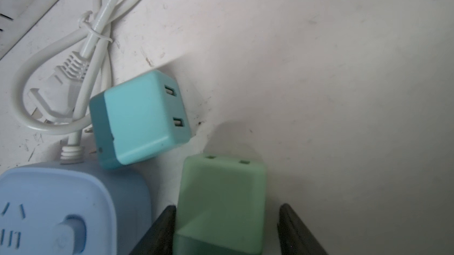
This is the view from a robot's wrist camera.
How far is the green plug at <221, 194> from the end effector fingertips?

Looks like 22 mm.

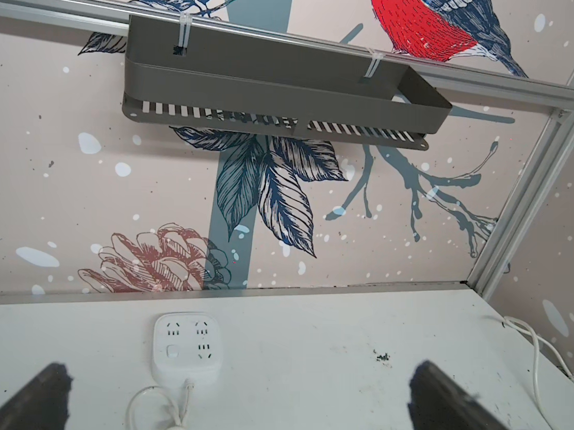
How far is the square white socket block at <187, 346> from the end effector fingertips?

Looks like 438 mm.

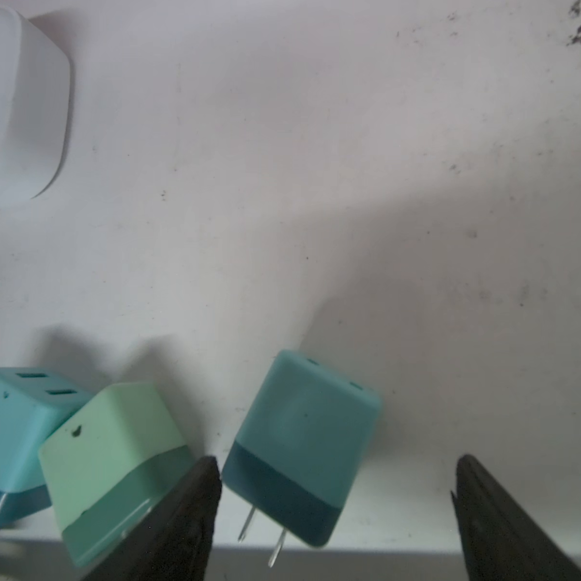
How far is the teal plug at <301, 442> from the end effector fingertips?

Looks like 16 mm.

